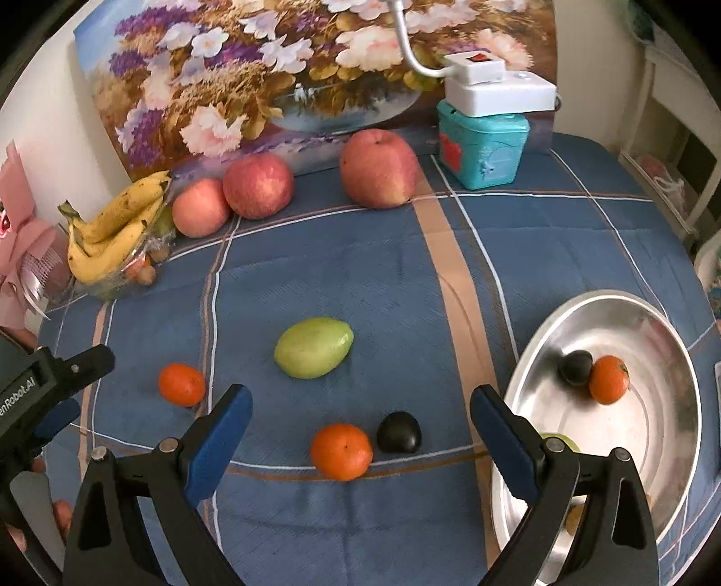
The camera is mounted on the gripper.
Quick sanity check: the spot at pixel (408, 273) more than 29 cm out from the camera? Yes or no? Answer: No.
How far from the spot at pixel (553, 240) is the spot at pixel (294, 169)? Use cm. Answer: 29.6
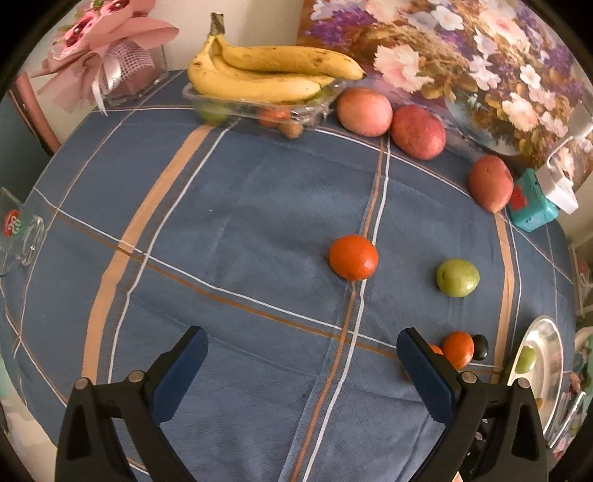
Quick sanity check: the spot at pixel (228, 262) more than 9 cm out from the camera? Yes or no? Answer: Yes.
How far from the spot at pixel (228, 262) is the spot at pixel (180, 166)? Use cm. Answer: 13.7
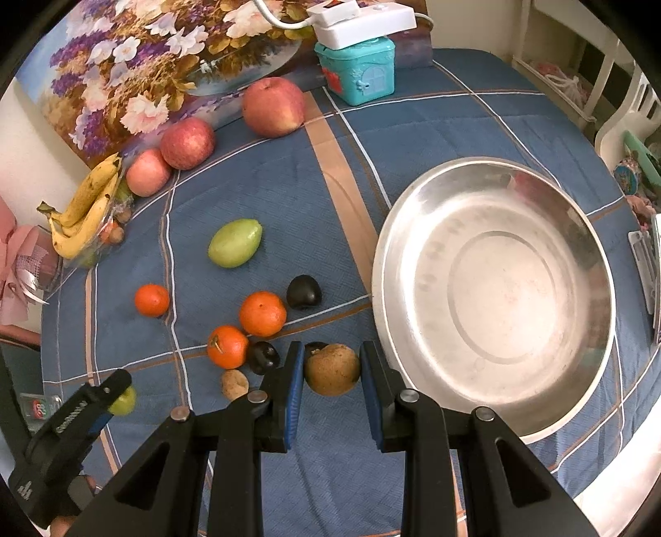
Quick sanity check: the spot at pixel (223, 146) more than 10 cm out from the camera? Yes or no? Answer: Yes.
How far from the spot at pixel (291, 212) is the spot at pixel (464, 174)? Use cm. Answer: 15.9
